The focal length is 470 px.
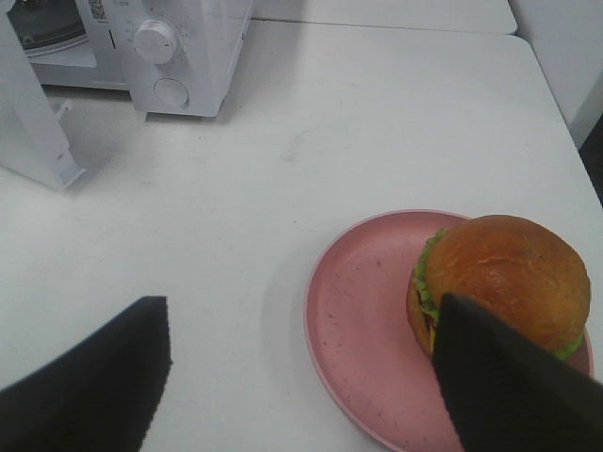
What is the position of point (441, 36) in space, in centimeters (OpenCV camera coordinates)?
(20.2, -24.8, 68.3)

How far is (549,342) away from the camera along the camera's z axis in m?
0.301

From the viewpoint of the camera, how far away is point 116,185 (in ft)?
1.560

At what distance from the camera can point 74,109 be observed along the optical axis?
0.551m

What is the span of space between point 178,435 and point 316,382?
10.2 cm

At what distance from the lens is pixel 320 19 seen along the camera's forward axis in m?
0.699

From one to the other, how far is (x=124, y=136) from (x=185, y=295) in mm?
223

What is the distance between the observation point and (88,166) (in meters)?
0.492

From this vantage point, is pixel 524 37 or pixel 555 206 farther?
pixel 524 37

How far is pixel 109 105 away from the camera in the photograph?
0.558 meters

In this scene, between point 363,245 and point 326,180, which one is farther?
point 326,180

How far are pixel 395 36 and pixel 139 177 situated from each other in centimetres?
41.7

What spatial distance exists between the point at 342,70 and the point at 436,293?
383mm

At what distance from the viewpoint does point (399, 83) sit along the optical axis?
0.604 meters

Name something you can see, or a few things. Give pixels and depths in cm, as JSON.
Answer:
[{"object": "glossy brown-bunned burger", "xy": [503, 272], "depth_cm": 30.3}, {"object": "round pink plate", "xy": [357, 320], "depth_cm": 38.0}]

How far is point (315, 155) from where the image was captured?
0.512m

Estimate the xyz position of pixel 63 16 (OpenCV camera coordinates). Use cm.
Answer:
(-27.9, -22.5, 55.7)

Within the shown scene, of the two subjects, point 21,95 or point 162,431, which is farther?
point 21,95
